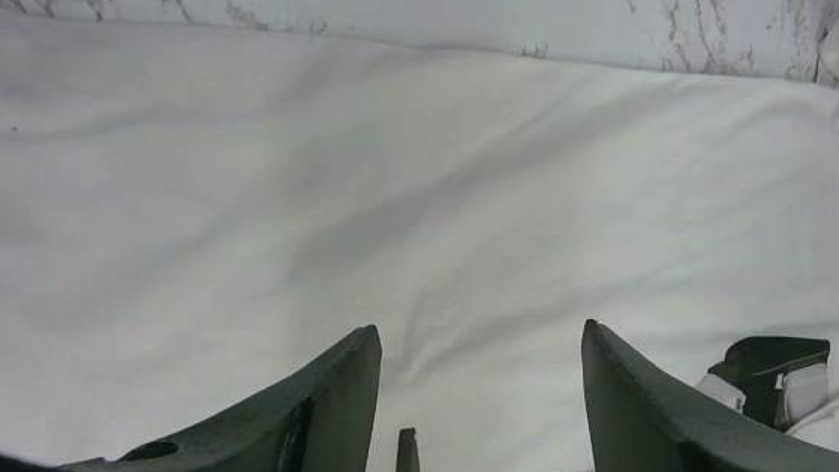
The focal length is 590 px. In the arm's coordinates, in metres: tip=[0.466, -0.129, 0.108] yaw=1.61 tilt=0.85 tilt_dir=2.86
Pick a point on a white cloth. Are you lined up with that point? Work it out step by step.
White cloth: at (222, 198)
Where the gripper would land if lowered vertically: (403, 296)
Error right in the image ≈ -0.066 m
Error up in the image ≈ 0.039 m
Image right, in the arm's axes = (cos(yaw), sin(yaw)) = (cos(1.61), sin(1.61)) = (-0.039, 0.999)
Image up, in the arm's axes = (-sin(yaw), cos(yaw)) = (-0.999, -0.039)
Move = error right × image right + error up × image up = -0.066 × (-0.039, 0.999) + 0.039 × (-0.999, -0.039) = (-0.036, -0.067) m
New position = tip + move = (0.466, -0.129) + (-0.036, -0.067) = (0.430, -0.196) m
Distance to move = √((-0.036)² + (-0.067)²) = 0.076 m
Lined up (within 0.02 m)? 0.076 ≥ 0.02, so no
